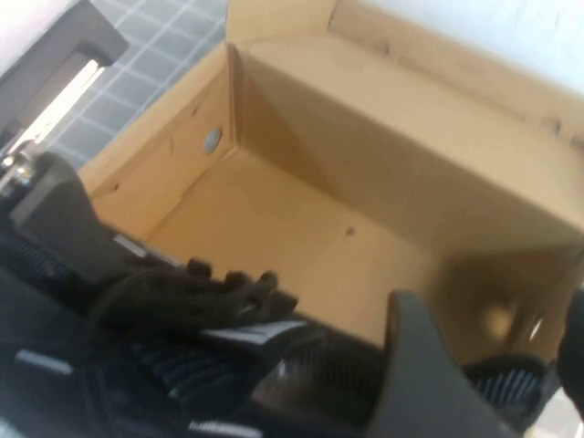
Compare the surface at [369, 66] with the surface at [215, 355]: which one is closer to the camera?
(a) the surface at [369, 66] (b) the surface at [215, 355]
=> b
What distance separates the surface at [108, 60] from the camera?
(a) 7 in (b) 4 in
=> a
Checking: how far is the surface at [422, 251] from my camera right now?
(a) 34 in (b) 11 in (c) 59 in (d) 19 in
=> d
Is the surface at [317, 176] farther from the camera than the surface at [41, 175]?
(a) No (b) Yes
=> b
Camera distance of the surface at [561, 82]?
(a) 7 in (b) 21 in (c) 13 in
=> b
The surface at [215, 355] is how far from the surface at [561, 82]?
(a) 20 in (b) 30 in
=> a
